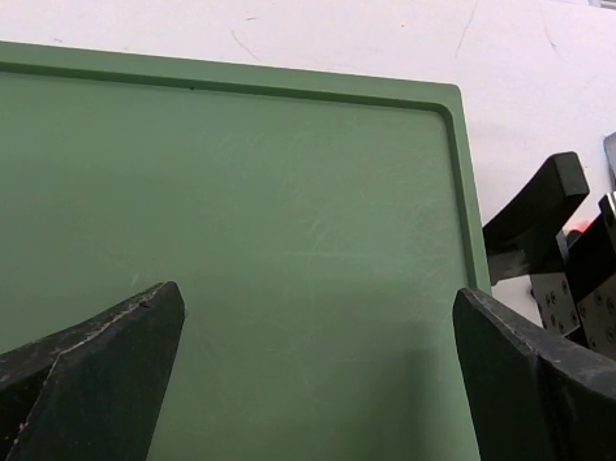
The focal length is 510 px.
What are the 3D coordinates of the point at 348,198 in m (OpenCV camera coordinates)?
(0.014, -0.011, 0.178)

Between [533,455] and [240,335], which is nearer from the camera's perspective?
[533,455]

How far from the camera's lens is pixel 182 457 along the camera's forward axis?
5.53 inches

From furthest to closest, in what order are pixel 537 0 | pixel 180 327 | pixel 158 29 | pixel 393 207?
pixel 537 0
pixel 158 29
pixel 393 207
pixel 180 327

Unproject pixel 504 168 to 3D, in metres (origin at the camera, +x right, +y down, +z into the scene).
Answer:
(0.180, -0.057, 0.461)

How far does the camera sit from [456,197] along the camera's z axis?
0.185m

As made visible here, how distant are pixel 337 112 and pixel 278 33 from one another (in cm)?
32.3

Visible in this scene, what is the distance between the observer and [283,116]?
7.31 inches

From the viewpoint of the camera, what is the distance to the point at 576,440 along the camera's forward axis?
0.072 meters

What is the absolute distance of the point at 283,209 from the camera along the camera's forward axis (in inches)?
6.80

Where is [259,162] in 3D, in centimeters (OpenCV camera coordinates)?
(-1.6, -2.3, 17.7)

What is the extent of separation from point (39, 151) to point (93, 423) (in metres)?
0.100

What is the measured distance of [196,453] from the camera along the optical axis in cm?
14.1

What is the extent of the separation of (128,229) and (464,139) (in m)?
0.125

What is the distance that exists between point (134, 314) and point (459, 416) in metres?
0.102

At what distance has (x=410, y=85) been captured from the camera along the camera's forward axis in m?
0.197

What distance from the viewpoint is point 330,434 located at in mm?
148

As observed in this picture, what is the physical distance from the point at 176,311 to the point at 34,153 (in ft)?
0.228

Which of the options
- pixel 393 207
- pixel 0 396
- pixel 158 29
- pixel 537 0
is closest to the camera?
pixel 0 396

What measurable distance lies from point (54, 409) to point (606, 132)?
0.551 m

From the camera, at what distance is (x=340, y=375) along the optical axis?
0.510ft

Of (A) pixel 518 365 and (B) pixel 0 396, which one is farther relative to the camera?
(A) pixel 518 365

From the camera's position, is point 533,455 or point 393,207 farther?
point 393,207
